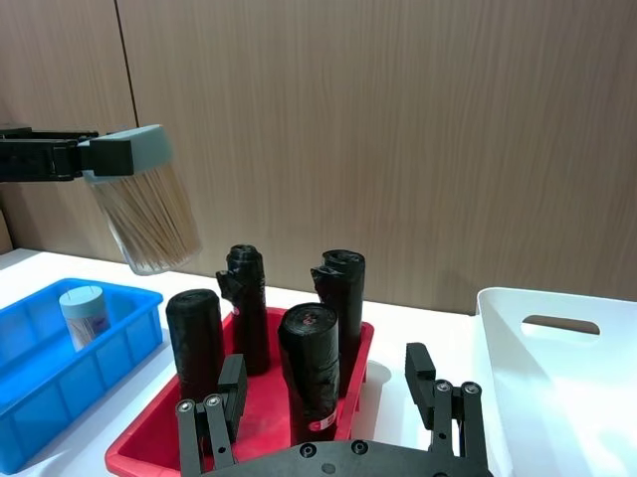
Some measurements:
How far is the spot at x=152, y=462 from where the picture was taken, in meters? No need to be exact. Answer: 0.34m
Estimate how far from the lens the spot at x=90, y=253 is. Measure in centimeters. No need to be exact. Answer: 81cm
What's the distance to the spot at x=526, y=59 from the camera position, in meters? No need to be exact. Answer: 0.46m
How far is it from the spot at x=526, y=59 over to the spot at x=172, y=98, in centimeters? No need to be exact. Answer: 51cm
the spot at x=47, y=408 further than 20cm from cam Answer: Yes
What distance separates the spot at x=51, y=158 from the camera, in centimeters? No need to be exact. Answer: 18cm
